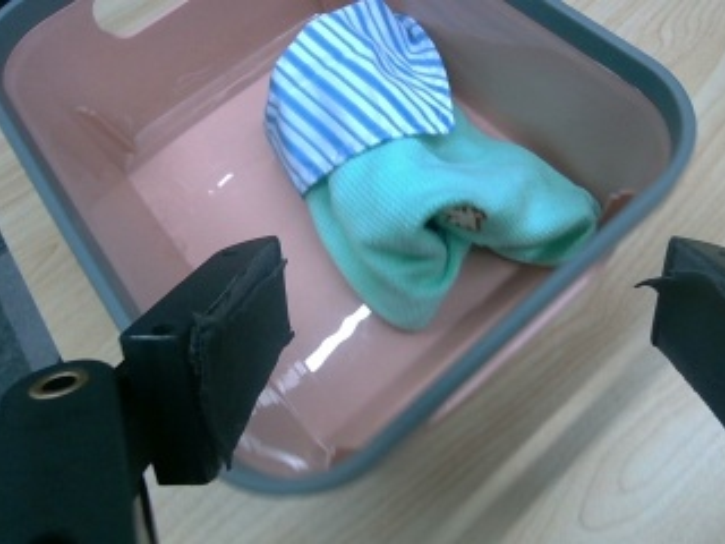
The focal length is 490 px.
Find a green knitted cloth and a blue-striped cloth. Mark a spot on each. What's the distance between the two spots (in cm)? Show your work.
Green knitted cloth: at (454, 234), depth ≈ 21.2 cm
Blue-striped cloth: at (352, 85), depth ≈ 22.4 cm
Difference across the image ≈ 8.3 cm
Depth difference = 22.4 − 21.2 = 1.2 cm
Total distance = √(difference across the image² + depth difference²) = √(8.3² + 1.2²) = 8.4 cm
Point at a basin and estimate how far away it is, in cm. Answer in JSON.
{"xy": [637, 94], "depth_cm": 17.9}
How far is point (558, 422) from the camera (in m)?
0.214
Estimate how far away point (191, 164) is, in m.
0.287
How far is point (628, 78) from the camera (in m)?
0.179
